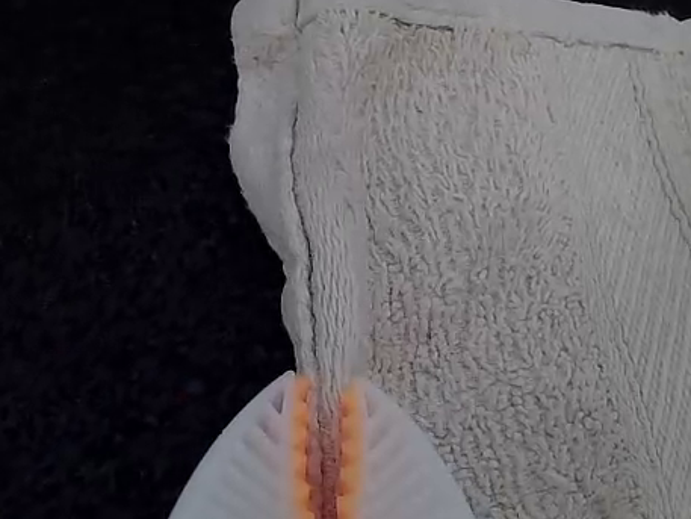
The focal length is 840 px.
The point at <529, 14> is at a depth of 6.1 inches.
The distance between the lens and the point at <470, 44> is 5.9 inches.
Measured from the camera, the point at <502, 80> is 5.8 inches away.
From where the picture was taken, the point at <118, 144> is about 5.1 inches away.
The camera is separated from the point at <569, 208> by 5.5 inches.
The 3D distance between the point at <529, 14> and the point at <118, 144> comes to 3.2 inches.
